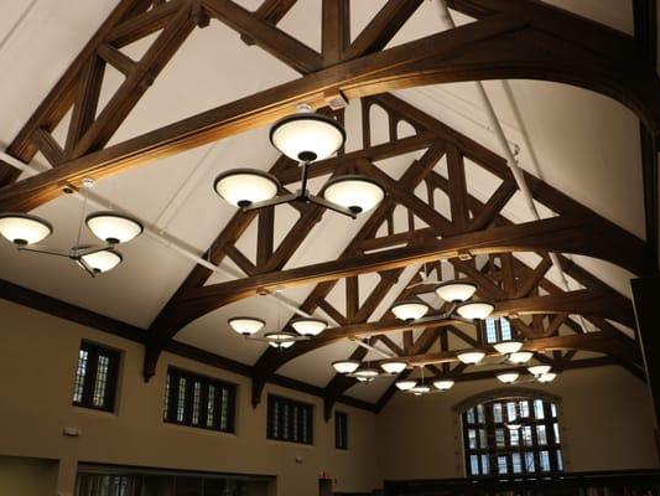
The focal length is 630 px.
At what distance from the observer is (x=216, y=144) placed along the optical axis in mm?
8345

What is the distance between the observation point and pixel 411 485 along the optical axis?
5.90 metres

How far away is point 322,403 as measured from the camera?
14.2m

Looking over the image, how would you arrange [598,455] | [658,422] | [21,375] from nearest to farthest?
[658,422], [21,375], [598,455]

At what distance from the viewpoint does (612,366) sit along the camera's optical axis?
45.9 ft

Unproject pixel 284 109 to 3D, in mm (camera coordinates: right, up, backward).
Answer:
(-337, 1014, -4625)

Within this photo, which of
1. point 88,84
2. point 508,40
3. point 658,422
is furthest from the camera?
point 88,84

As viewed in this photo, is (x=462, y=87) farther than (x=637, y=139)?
Yes

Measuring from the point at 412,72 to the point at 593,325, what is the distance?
9451 mm

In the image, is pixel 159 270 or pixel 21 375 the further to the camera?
pixel 159 270

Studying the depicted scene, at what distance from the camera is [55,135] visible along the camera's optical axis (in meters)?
6.94

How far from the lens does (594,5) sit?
3.69 metres

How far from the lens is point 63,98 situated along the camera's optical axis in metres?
6.63

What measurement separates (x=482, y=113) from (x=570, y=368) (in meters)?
9.57

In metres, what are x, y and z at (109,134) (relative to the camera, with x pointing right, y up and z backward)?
(-1.99, 1.02, -5.68)

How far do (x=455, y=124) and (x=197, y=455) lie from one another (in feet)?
21.3

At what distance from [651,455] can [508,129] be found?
9967 mm

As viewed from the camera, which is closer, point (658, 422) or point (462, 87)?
point (658, 422)

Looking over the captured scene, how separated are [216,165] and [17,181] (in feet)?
8.89

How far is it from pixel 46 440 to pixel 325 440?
24.2ft

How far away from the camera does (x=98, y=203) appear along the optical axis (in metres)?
7.43

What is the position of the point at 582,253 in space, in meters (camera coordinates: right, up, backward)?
(2.69, -0.06, -6.69)

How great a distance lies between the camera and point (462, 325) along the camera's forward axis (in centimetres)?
1514
